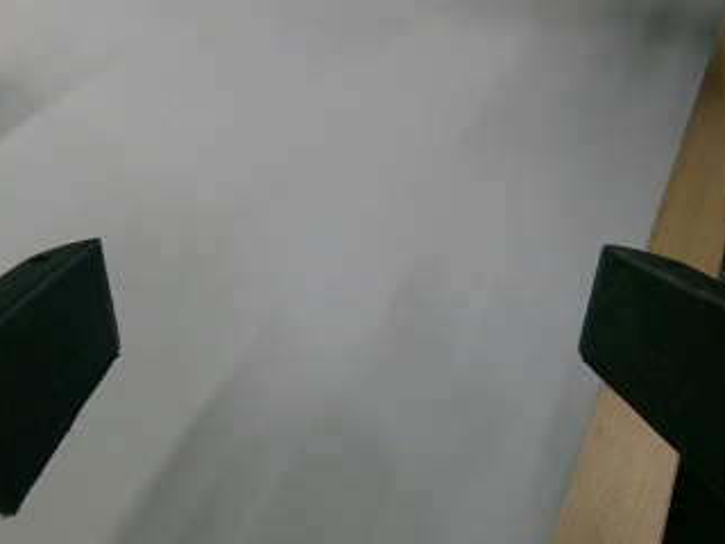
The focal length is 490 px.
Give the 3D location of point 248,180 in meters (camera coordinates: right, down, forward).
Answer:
(-0.042, -0.034, 0.179)

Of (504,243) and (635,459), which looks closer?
(635,459)

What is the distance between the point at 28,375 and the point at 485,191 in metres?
0.164

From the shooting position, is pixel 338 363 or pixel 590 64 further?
pixel 590 64

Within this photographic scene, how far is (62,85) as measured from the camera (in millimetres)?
196

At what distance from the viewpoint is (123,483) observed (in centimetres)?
11.6

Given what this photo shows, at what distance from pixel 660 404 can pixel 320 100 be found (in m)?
0.172

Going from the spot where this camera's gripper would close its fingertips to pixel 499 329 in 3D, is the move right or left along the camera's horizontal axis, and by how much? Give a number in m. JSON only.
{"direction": "right", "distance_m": 0.043}

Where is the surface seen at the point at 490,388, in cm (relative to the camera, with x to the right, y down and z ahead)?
(3.6, 3.4, 14.6)

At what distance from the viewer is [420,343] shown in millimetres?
151

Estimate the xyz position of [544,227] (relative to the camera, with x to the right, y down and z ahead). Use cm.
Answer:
(6.6, -1.6, 18.5)

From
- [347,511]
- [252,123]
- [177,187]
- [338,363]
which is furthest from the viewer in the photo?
[252,123]

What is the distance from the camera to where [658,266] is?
0.084 metres

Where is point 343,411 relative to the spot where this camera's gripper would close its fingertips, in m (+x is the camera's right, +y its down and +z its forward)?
(-0.004, 0.036, 0.023)

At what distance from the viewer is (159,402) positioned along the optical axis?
0.423ft

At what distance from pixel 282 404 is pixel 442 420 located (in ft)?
0.146

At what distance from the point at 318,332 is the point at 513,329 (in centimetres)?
6.1

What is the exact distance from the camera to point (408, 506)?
124 millimetres

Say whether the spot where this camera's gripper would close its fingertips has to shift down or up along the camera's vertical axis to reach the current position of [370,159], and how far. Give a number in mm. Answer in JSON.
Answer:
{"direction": "up", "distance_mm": 46}

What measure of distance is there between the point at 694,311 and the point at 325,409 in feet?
0.291

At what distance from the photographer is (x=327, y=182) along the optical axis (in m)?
0.184

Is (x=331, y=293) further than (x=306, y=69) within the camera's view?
No

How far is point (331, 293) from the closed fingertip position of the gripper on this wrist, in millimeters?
45

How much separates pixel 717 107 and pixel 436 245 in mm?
184

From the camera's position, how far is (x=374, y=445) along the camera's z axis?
13.1 cm

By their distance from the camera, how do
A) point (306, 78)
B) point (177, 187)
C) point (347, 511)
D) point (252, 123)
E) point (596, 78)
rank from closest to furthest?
point (347, 511) < point (177, 187) < point (252, 123) < point (306, 78) < point (596, 78)

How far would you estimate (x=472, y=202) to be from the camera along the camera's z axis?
0.614 feet
